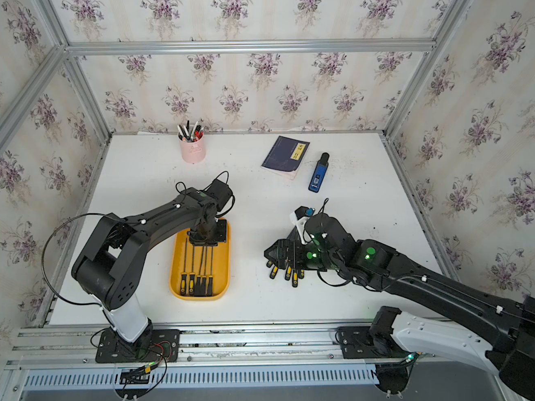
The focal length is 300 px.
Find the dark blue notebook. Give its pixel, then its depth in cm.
(284, 158), 113.1 cm
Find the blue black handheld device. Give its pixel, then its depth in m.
(319, 173), 1.060 m
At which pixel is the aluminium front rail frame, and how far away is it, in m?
(259, 366), 0.720 m
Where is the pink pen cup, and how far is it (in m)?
(196, 151), 1.069 m
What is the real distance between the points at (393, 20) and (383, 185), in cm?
55.1
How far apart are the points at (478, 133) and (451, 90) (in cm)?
17.6
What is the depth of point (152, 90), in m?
1.109
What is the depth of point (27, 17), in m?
0.811
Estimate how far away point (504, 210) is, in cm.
76.5
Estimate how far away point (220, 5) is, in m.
0.895
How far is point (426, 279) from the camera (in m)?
0.495
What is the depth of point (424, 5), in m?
0.896
